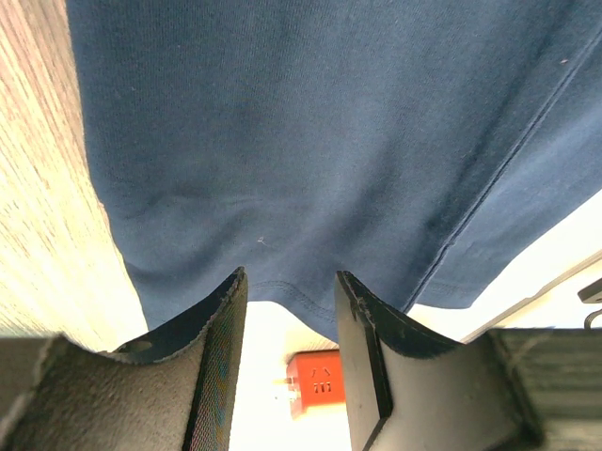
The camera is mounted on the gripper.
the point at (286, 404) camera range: 42.5 cm
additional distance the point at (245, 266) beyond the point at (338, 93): 6.5 cm
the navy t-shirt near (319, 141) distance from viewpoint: 13.3 cm
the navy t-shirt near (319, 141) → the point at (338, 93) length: 2.0 cm
